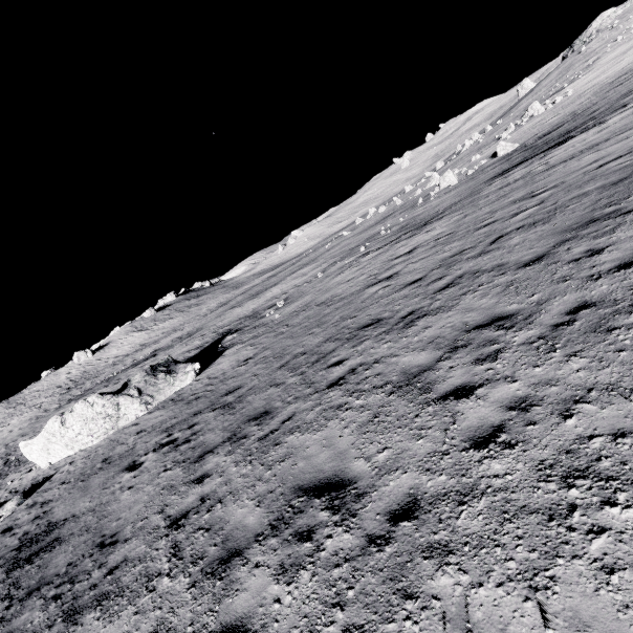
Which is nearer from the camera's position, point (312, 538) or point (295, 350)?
point (312, 538)

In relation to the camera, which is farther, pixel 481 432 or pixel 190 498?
pixel 190 498

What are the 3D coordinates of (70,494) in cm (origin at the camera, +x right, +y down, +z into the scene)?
(-865, 625, 1184)

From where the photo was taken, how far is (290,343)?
13.9 metres

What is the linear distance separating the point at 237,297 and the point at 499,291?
177 feet

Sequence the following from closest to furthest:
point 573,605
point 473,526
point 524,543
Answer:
point 573,605 < point 524,543 < point 473,526

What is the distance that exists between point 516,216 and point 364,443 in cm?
1021

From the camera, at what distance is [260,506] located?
17.6ft

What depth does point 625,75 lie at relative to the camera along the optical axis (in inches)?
1169

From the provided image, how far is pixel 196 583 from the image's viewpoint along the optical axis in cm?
469

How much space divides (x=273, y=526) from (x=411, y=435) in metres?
2.38

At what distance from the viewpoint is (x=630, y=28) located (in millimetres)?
45738

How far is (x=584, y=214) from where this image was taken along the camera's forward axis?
27.1ft

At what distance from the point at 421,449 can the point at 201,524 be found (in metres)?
4.11

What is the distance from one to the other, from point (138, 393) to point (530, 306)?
18.3 m

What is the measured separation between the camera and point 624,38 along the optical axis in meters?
44.2

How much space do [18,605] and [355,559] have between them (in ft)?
26.4

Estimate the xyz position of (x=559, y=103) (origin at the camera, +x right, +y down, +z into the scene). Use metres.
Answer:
(27.67, -24.33, 38.08)

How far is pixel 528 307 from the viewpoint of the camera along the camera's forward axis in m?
6.00

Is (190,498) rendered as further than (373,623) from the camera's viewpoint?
Yes

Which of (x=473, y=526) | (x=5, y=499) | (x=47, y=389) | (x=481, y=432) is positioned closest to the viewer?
(x=473, y=526)

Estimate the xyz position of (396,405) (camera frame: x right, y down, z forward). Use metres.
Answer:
(1.36, 1.50, 5.68)

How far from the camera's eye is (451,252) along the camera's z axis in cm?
1206
